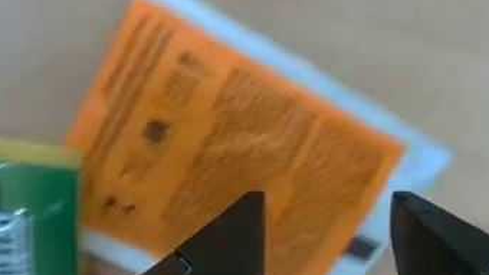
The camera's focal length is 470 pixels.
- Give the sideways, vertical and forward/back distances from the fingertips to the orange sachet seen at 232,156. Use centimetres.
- Left by 2.5 centimeters / up by 1.2 centimeters / forward by 0.8 centimeters
